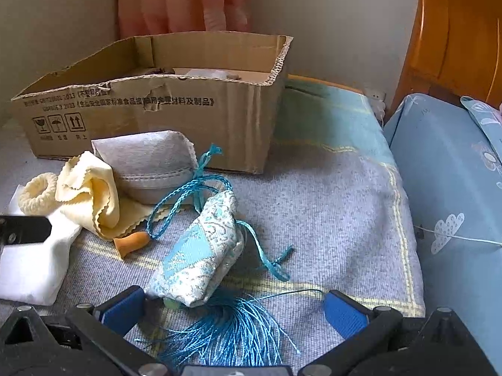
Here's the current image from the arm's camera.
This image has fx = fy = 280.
For a two-finger grasp, how wide is the blue pouch @ (x=200, y=250)?
~0.033 m.

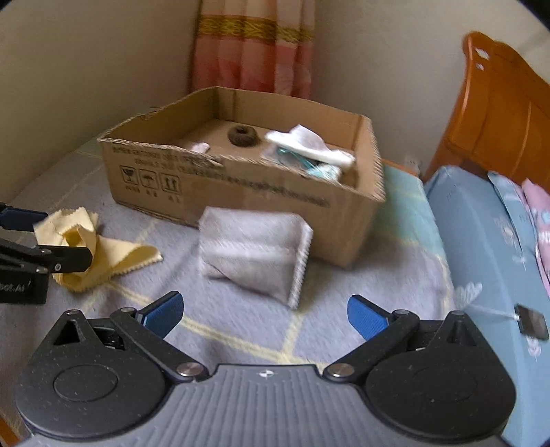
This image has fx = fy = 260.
For a two-finger grasp, how wide is the grey fabric pouch @ (x=254, y=254)?
~0.058 m.

